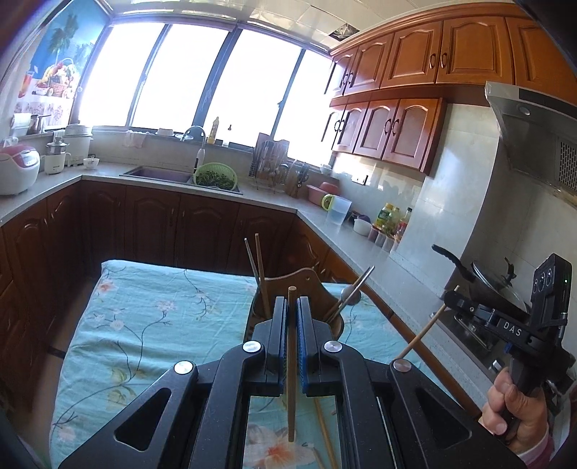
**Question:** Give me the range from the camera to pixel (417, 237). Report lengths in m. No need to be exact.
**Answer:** 0.92 m

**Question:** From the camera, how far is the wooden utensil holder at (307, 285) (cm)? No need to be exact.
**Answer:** 36 cm

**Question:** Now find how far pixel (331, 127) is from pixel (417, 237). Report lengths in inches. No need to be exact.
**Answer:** 48 in

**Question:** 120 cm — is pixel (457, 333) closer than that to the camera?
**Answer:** yes

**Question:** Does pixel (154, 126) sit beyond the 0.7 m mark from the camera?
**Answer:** yes

